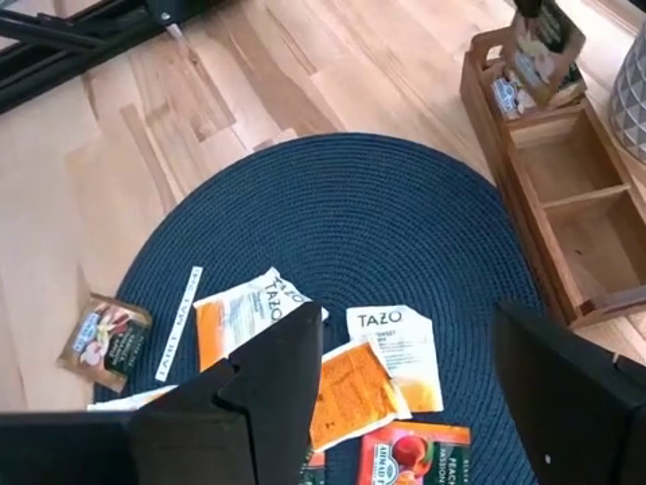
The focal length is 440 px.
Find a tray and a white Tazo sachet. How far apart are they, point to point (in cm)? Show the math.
Tray: at (599, 255), depth: about 33.6 cm
White Tazo sachet: at (240, 310), depth: about 34.9 cm
Difference across the image: about 28.4 cm
Depth difference = 34.9 - 33.6 = 1.3 cm
Distance = sqrt(difference across the image^2 + depth difference^2) = sqrt(28.4^2 + 1.3^2) = 28.4 cm
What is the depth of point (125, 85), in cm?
48.4
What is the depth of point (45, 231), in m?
0.417
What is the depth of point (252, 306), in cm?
34.8
